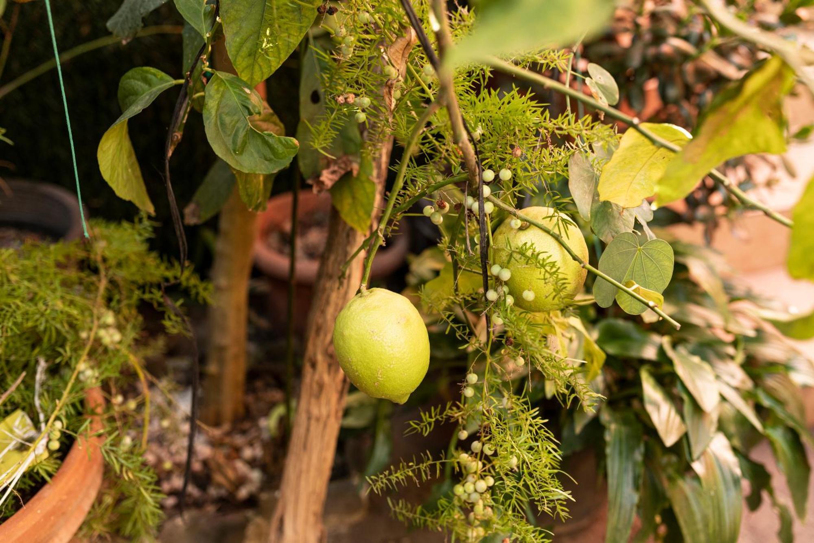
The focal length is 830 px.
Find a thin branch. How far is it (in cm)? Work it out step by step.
Position in the image: (633, 126)
Opposite edges: (491, 57), (792, 223)
Size in pixels = √((792 - 491)² + (223 - 57)²) = 344 px
Real size ≈ 19.9 cm
Distance = focal length · real size / size in pixels = 830 · 19.9 / 344 = 48.0 cm
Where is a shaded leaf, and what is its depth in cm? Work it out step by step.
Position in the image: (732, 129)
Opposite edges: (656, 202), (793, 72)
Size in pixels = √((793 - 656)² + (202 - 72)²) = 189 px
Real size ≈ 9.8 cm
Distance = focal length · real size / size in pixels = 830 · 9.8 / 189 = 43.0 cm
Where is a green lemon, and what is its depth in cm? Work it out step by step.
Position in the image: (382, 344)
Opposite edges: (364, 292), (403, 403)
Size in pixels = √((403 - 364)² + (403 - 292)²) = 118 px
Real size ≈ 7.8 cm
Distance = focal length · real size / size in pixels = 830 · 7.8 / 118 = 54.9 cm
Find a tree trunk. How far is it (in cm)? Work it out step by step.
Position in the image: (229, 297)
Opposite edges: (223, 43), (223, 421)
Size in pixels = 421 - 43 = 378 px
Real size ≈ 58.0 cm
Distance = focal length · real size / size in pixels = 830 · 58.0 / 378 = 127.4 cm
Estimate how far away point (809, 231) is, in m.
0.401
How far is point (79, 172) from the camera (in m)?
1.652
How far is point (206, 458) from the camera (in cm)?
132.8
